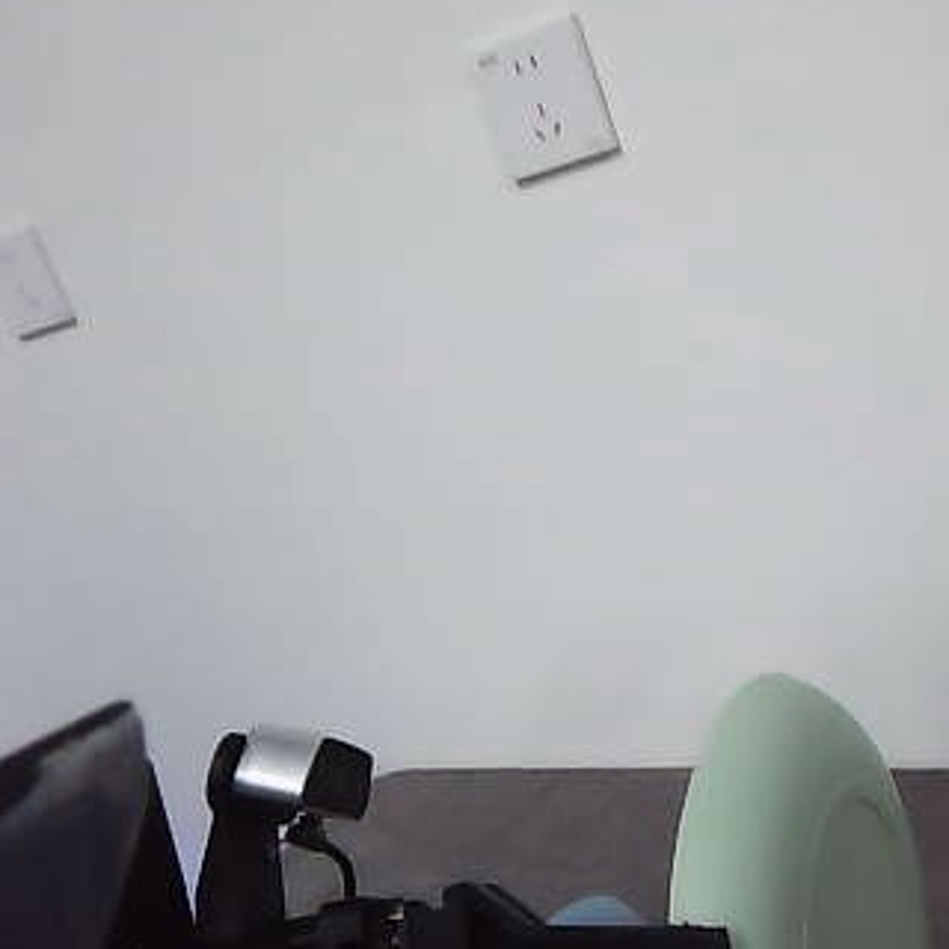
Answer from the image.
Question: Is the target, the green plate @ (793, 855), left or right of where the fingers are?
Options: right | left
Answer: right

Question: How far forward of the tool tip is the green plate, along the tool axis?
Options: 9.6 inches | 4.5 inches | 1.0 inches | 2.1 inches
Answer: 9.6 inches

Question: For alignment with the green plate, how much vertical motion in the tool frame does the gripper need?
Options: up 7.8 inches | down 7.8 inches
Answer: down 7.8 inches

